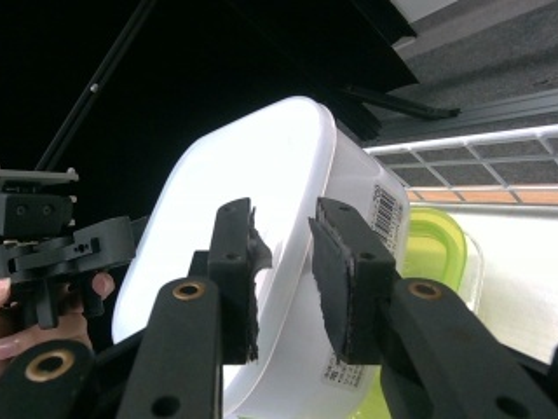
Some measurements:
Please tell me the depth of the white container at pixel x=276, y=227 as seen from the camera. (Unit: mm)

100 mm

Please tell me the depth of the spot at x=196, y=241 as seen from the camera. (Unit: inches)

6.9 in

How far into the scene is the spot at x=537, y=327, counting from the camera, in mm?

157 mm

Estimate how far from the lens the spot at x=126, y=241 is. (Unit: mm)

198 mm

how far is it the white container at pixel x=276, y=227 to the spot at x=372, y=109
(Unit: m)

1.628 m

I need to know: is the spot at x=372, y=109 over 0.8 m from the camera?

yes

